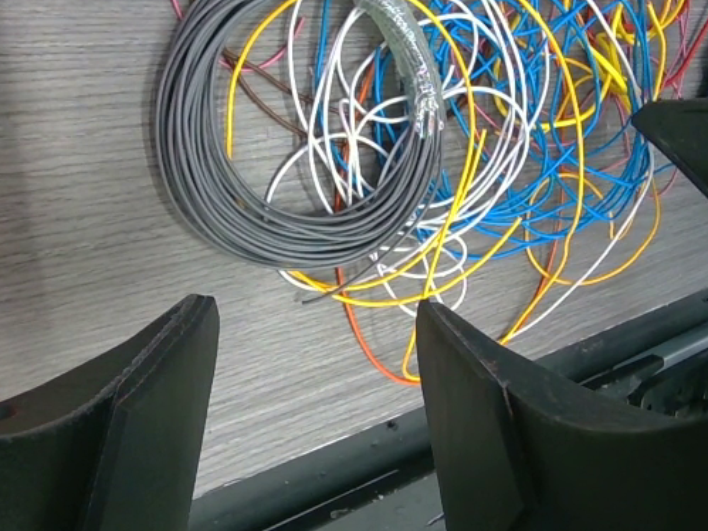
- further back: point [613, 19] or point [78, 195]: Point [613, 19]
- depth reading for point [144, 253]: 0.203 m
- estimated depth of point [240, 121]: 0.212 m
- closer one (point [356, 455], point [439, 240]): Point [439, 240]
